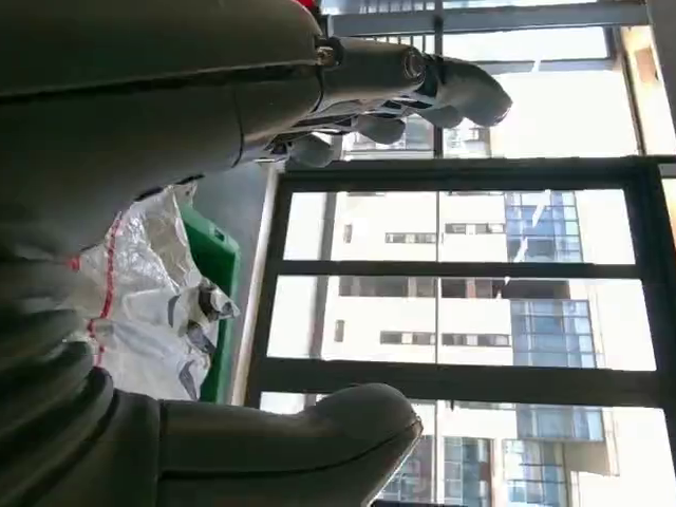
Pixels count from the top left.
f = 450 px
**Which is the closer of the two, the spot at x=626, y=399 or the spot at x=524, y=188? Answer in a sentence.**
For the spot at x=626, y=399 versus the spot at x=524, y=188, closer to the camera is the spot at x=626, y=399.

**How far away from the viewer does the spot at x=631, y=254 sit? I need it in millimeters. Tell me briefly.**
The scene depth at the spot at x=631, y=254 is 1188 millimetres.

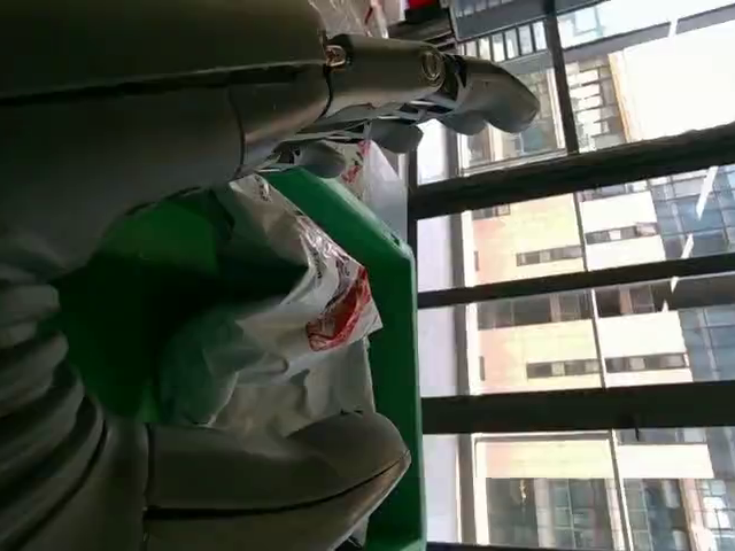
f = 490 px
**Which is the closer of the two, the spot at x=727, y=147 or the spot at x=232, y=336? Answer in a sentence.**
For the spot at x=727, y=147 versus the spot at x=232, y=336, closer to the camera is the spot at x=232, y=336.

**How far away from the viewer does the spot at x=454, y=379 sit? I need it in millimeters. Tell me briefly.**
The scene depth at the spot at x=454, y=379 is 1338 millimetres.

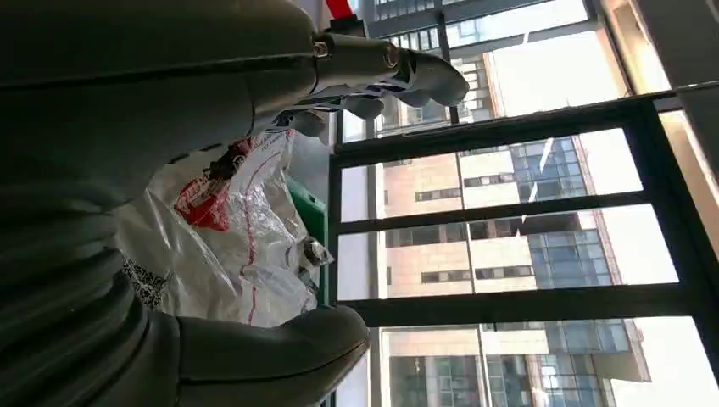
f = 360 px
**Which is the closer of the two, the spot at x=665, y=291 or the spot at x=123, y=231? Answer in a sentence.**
For the spot at x=665, y=291 versus the spot at x=123, y=231, closer to the camera is the spot at x=123, y=231.

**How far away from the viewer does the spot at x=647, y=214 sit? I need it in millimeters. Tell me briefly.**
The scene depth at the spot at x=647, y=214 is 1118 millimetres.

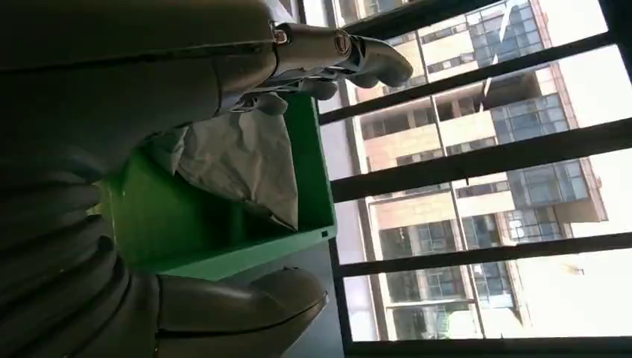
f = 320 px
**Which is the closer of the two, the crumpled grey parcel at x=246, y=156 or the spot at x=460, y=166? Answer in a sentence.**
For the crumpled grey parcel at x=246, y=156 versus the spot at x=460, y=166, closer to the camera is the crumpled grey parcel at x=246, y=156.

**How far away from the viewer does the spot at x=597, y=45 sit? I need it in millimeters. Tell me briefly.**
The scene depth at the spot at x=597, y=45 is 1029 millimetres.

